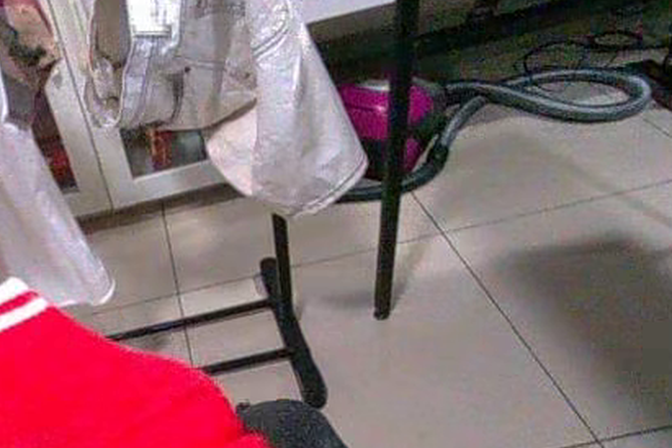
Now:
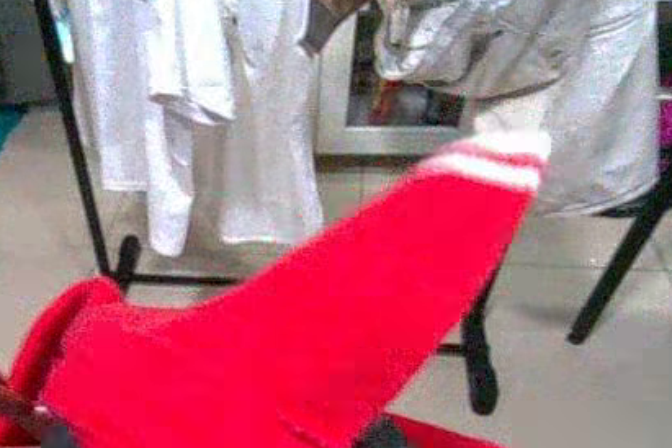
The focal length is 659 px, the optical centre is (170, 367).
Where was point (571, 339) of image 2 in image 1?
[377, 316]
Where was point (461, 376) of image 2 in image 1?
[292, 379]
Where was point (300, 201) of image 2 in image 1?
[75, 261]
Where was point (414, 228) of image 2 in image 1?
moved
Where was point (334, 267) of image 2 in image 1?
moved
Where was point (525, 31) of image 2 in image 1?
[208, 63]
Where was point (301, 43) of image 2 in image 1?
[8, 119]
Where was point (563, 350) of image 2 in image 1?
[375, 329]
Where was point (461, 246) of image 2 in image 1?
moved
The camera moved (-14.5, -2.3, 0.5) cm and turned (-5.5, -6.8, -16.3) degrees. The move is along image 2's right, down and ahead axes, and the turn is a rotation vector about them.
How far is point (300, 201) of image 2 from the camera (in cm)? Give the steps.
In image 1: (75, 261)
Lens distortion: small
Corrected for the turn = (75, 261) rotated by (5.5, 6.8, 16.3) degrees = (195, 185)
Shift in x = 195 - 300 = -105 px
Pixels from centre = 195 - 170 = 25 px
Depth = (focal length * move right - pixels from centre * move ahead) / shift = (659 * (-14.5) - 25 * 0.5) / (-105) = (-9555.5 - 12.5) / (-105) = -9568 / (-105) = 91.1 cm
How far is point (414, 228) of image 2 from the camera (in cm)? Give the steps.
In image 1: it moved, so can't triangulate
Estimated depth ≈ 6.2 cm
